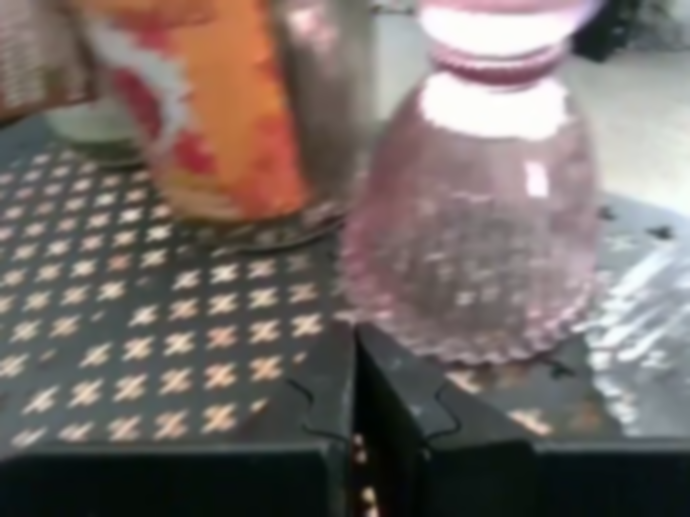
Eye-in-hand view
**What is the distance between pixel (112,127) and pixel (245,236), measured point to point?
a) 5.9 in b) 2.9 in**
b)

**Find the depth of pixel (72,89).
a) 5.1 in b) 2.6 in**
a)

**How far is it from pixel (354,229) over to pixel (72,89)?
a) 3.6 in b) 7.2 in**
a)

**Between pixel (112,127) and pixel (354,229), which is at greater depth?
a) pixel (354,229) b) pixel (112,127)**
b)

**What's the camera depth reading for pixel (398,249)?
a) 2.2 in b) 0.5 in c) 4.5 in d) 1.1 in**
c)

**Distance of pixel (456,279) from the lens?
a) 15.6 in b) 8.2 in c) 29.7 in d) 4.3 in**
d)

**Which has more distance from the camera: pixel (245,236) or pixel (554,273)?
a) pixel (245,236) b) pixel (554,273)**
a)

